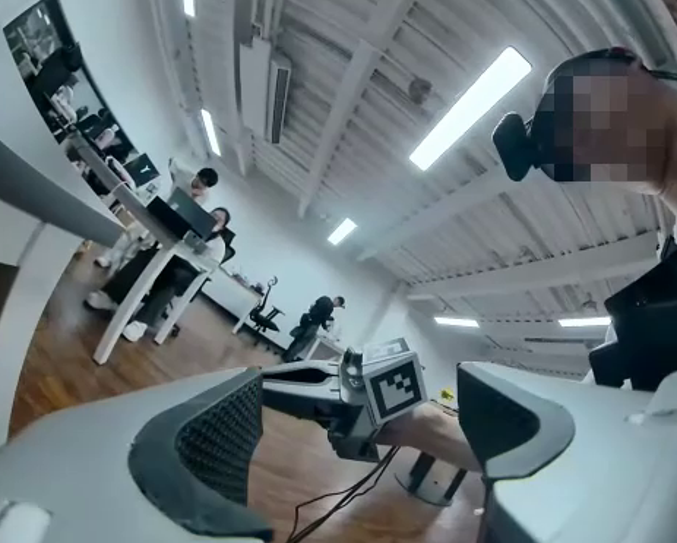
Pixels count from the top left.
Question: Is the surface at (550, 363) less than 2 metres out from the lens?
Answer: Nope.

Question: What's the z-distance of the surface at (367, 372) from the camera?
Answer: 0.22 metres.

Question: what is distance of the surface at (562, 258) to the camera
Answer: 2.01 metres.

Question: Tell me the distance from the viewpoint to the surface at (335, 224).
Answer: 4.81 metres.

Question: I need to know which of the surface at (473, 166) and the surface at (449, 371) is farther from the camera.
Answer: The surface at (449, 371).

